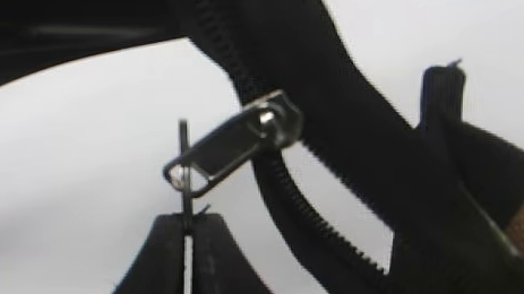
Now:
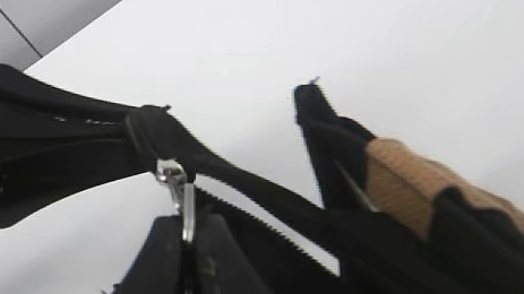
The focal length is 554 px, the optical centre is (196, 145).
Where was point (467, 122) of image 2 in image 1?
hidden
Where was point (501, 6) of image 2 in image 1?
out of view
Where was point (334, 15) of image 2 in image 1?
[375, 7]
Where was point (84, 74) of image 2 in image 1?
hidden
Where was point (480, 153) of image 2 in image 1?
out of view
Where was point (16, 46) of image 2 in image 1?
out of view
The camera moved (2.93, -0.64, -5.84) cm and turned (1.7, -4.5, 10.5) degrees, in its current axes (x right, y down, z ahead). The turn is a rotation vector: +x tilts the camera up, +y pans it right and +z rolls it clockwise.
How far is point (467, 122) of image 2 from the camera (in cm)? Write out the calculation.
Match in image 1: hidden, so can't triangulate
Depth by eye ≈ 35.8 cm
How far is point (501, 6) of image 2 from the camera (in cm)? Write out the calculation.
Match in image 1: out of view, so can't triangulate
Depth by eye ≈ 39.3 cm
